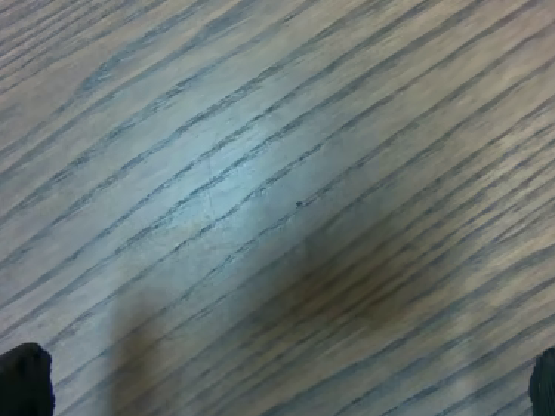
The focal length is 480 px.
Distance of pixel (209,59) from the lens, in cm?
Maybe 15.4 cm.
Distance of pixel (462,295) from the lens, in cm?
Maybe 14.8 cm.
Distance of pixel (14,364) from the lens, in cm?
Maybe 8.5 cm.
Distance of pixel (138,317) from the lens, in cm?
Maybe 15.0 cm.
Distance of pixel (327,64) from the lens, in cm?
Maybe 15.3 cm.
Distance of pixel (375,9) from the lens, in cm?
Maybe 15.4 cm.
